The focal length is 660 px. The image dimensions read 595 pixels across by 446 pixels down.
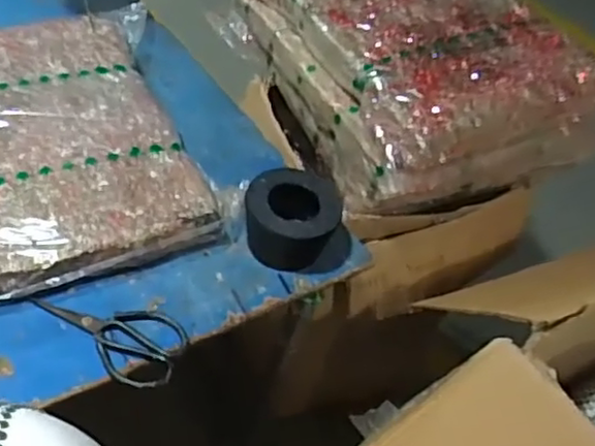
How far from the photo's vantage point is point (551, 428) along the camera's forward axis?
0.81 m

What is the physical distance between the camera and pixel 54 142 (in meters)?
0.85

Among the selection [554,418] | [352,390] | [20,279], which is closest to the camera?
[20,279]

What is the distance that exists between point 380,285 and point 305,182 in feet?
1.02

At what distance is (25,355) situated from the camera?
27.10 inches

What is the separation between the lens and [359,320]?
132.8 cm

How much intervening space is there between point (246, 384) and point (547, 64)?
0.81m

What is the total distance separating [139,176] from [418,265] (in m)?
0.48

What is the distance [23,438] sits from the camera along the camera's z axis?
0.998ft

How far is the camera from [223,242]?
87.7 centimetres

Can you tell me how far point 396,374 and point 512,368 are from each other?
49.3cm

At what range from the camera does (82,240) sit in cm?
75.1

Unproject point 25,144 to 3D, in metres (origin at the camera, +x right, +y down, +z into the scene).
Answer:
(-0.364, -0.106, 0.843)

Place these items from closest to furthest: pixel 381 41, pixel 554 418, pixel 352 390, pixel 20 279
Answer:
pixel 20 279
pixel 554 418
pixel 381 41
pixel 352 390

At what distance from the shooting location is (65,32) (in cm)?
104.9

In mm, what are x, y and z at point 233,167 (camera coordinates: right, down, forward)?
(-97, -80, 976)

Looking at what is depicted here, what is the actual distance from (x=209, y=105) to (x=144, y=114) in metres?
0.17

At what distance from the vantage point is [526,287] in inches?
56.98

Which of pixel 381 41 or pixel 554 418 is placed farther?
pixel 381 41

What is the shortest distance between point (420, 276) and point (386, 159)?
27.0 centimetres

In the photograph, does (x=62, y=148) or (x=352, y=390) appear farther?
(x=352, y=390)

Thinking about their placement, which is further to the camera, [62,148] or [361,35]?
[361,35]

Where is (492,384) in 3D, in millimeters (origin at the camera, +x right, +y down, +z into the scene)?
(223, 193, 829)
